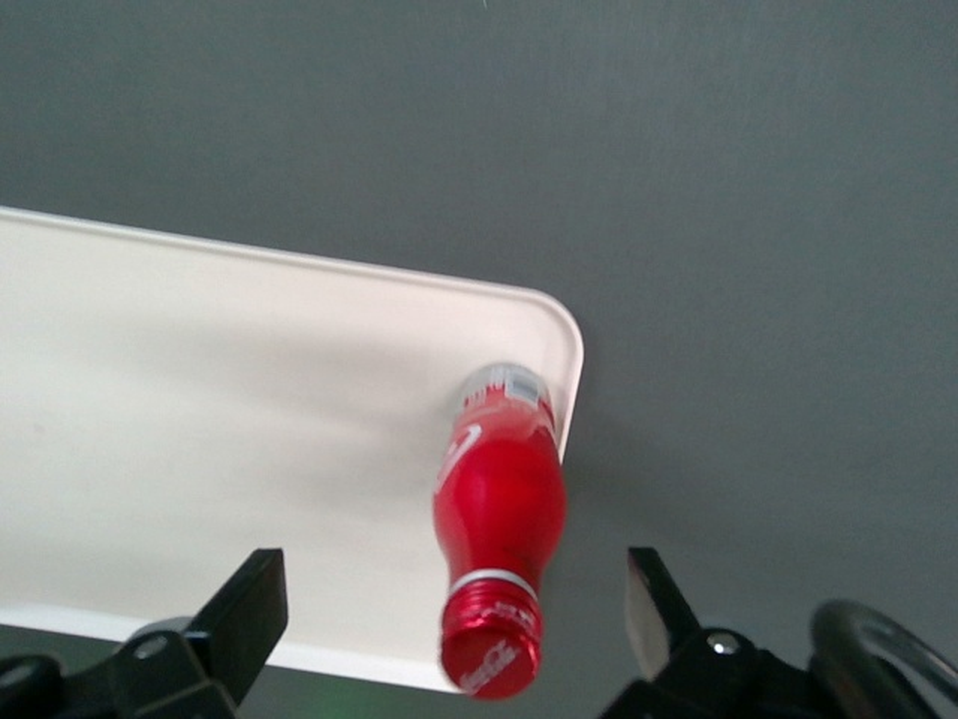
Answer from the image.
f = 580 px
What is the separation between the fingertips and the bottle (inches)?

Approx. 1.6 in

